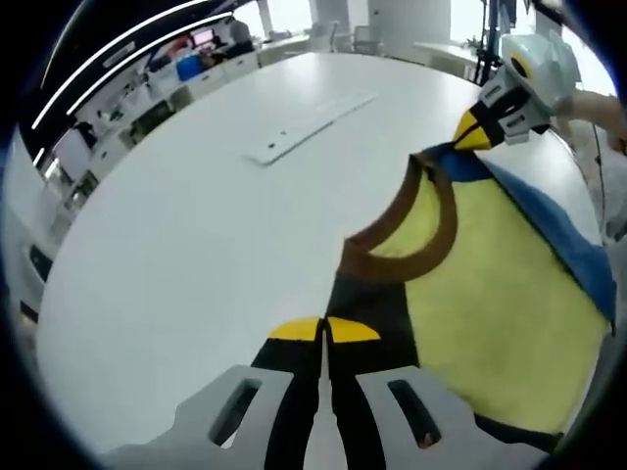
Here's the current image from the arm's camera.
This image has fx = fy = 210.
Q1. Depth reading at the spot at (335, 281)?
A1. about 14.7 cm

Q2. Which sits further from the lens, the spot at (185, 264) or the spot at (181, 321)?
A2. the spot at (185, 264)

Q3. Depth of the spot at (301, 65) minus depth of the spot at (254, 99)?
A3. about 18.2 cm

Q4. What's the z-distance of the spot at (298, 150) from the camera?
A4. about 24.8 cm

